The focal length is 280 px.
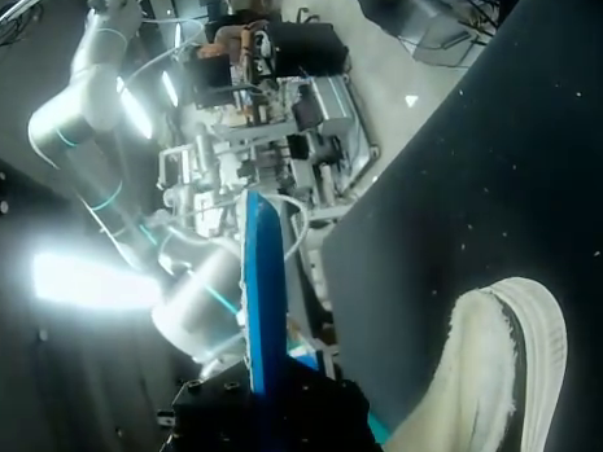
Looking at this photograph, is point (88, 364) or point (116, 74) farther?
point (88, 364)

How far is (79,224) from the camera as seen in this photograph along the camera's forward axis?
2674mm

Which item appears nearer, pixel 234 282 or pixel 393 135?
pixel 234 282

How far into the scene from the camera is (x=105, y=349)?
261.8cm

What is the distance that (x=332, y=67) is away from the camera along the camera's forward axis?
1.895m

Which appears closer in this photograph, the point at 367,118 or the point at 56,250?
the point at 367,118

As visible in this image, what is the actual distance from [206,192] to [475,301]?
182.4cm

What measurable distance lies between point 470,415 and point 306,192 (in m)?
3.332

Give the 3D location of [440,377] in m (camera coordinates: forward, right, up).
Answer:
(0.150, 0.099, -0.099)

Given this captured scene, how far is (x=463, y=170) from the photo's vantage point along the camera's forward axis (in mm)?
183

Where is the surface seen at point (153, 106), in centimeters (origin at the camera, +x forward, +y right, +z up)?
(492.5, -307.2, 271.3)

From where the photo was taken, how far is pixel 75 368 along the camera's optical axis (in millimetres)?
1952

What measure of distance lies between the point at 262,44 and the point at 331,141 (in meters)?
0.998

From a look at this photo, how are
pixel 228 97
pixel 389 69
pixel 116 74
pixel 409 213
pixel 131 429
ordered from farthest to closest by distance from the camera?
pixel 131 429
pixel 228 97
pixel 389 69
pixel 116 74
pixel 409 213

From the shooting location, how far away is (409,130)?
1357 millimetres

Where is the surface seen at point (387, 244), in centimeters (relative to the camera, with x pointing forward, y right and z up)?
(34.2, 11.1, -2.1)

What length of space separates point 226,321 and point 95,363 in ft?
11.306

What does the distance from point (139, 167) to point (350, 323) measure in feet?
17.750

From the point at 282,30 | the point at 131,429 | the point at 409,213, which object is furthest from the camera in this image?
the point at 131,429

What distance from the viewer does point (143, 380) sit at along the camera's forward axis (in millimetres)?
3225

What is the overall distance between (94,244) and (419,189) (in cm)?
395.5

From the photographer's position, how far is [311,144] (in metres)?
2.255

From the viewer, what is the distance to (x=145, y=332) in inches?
147.34
